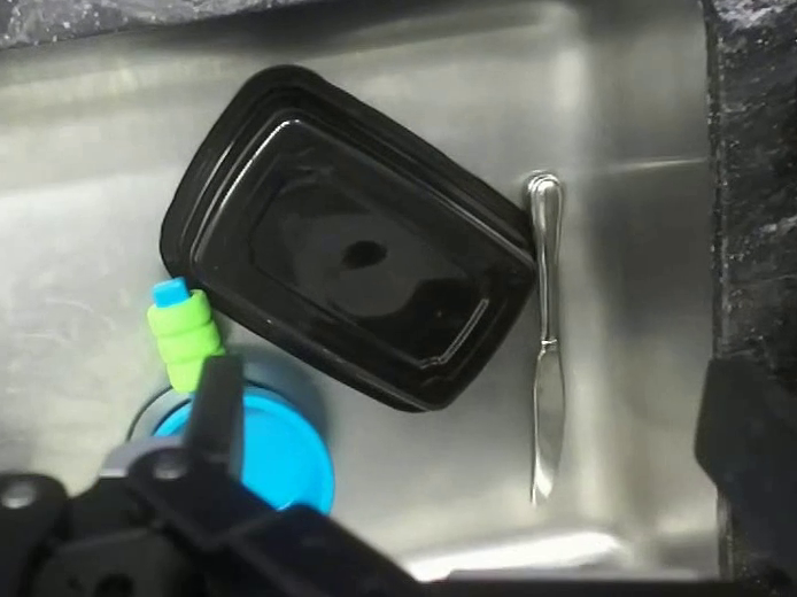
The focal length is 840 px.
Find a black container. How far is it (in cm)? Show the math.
Position in the image: (349, 243)
Edges: (197, 150), (504, 335)
Apparent size = √((504 − 197)² + (335 − 150)²) = 358 px
Actual size ≈ 20.6 cm
Depth = focal length × actual size / apparent size = 840 × 20.6 / 358 = 48.3 cm
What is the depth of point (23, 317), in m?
0.510
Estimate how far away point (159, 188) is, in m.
0.497
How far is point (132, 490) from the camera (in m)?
0.111
